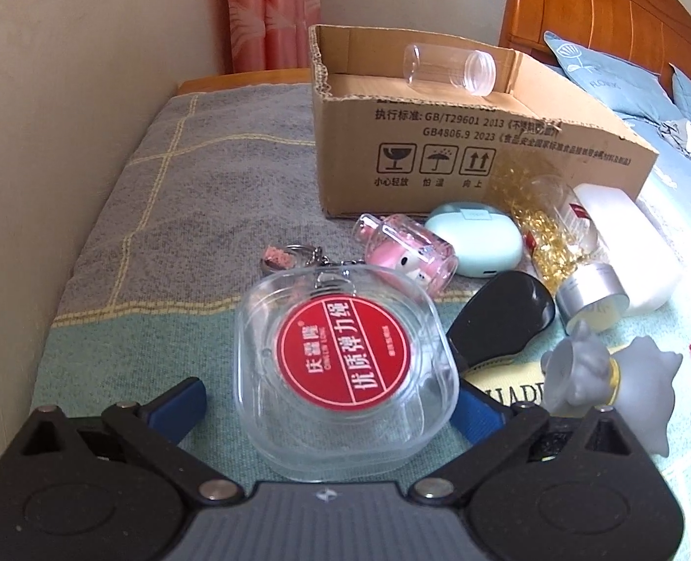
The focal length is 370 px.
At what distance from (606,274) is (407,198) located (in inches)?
4.69

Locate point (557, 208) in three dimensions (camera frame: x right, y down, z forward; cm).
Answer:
(12.2, -4.2, 18.2)

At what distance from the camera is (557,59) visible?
971 mm

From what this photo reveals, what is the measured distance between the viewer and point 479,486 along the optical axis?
0.06 meters

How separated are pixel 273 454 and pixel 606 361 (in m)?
0.13

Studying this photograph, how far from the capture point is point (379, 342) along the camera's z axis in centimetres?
12.1

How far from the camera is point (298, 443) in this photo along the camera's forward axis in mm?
104

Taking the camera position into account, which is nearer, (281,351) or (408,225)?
(281,351)

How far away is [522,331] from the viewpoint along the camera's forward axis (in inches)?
6.32

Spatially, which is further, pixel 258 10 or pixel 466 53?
pixel 258 10

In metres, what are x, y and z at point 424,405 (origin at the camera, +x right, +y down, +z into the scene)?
(0.026, 0.040, 0.112)

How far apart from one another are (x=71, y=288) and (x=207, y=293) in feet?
0.31

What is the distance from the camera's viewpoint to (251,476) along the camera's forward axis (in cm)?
12.3

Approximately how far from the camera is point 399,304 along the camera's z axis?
0.13m

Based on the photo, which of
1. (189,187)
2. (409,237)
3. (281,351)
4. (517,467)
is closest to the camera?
(517,467)

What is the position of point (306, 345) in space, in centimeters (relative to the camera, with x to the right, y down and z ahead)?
(-1.3, 2.1, 11.8)

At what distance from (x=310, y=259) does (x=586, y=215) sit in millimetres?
157

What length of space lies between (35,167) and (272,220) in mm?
151

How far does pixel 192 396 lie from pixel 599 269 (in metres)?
0.19

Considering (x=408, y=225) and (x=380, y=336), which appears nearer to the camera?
(x=380, y=336)

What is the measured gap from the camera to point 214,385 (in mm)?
146

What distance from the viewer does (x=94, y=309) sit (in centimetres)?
16.7

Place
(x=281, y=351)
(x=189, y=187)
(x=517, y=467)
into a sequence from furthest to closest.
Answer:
1. (x=189, y=187)
2. (x=281, y=351)
3. (x=517, y=467)
